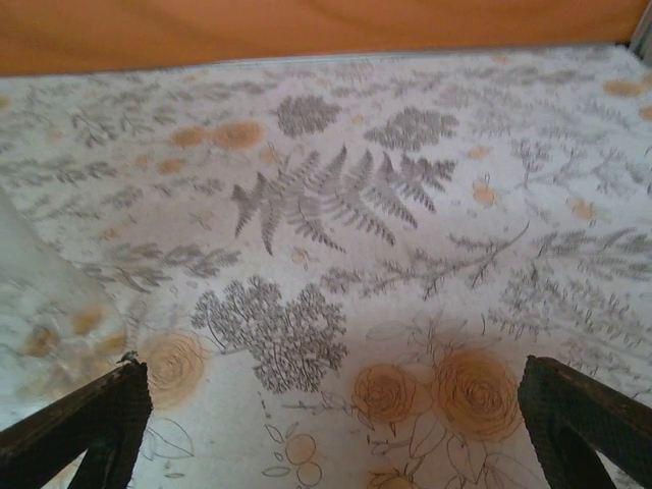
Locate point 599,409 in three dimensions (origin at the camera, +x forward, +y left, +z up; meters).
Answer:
(0.068, -0.047, -0.028)

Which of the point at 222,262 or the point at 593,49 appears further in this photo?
the point at 593,49

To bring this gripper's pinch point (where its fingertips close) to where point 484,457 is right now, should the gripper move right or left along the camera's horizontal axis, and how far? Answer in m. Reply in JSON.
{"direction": "right", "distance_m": 0.061}

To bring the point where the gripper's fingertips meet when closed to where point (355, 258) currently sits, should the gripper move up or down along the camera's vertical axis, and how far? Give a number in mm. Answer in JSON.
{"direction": "up", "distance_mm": 26}

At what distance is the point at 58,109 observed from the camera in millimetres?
363

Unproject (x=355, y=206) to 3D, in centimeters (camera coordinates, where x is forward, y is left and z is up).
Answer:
(25.5, -1.8, 2.7)

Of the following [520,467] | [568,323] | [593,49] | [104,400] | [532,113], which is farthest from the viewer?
[593,49]

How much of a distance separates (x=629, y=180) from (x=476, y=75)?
0.527ft

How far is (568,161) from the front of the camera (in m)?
0.270

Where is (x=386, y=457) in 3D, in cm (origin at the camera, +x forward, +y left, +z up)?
(15.9, -2.4, -8.5)

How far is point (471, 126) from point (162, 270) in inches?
9.57

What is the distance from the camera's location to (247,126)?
0.322 m

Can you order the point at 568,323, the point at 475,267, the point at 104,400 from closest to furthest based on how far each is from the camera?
the point at 104,400 < the point at 568,323 < the point at 475,267

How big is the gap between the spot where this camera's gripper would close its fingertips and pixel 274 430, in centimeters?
9.0

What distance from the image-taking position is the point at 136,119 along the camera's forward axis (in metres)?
0.342

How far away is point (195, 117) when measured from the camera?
1.105ft

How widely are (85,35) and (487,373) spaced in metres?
0.508

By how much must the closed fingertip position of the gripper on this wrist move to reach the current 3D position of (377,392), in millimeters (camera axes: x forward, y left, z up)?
(81, -20, -32)

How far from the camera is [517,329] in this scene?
19.2cm

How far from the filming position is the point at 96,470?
81 millimetres

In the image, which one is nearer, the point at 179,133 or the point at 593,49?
the point at 179,133

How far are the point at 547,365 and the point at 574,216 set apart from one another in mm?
188

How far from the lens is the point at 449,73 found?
1.174 ft

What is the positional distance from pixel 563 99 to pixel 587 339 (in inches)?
8.80

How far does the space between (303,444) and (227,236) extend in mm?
130

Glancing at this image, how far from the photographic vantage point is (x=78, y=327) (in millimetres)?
209

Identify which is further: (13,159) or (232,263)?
(13,159)
